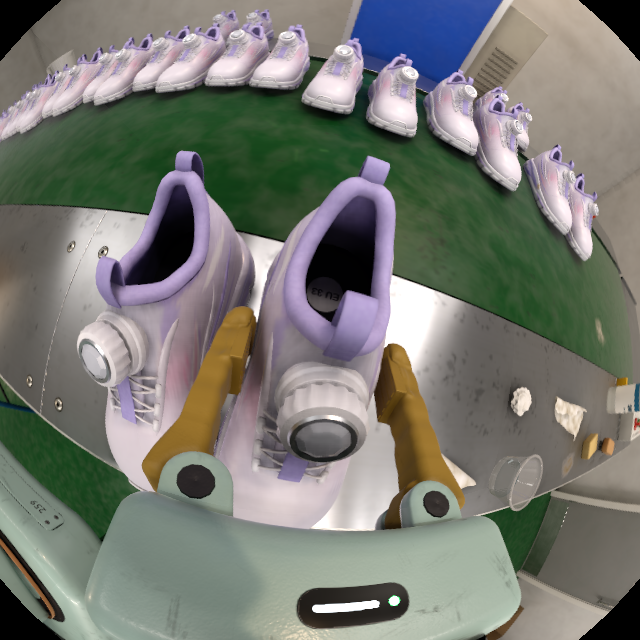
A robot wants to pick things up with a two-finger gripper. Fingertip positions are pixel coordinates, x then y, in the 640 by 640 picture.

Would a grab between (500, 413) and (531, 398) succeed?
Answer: Yes

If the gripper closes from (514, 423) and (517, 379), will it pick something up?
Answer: Yes

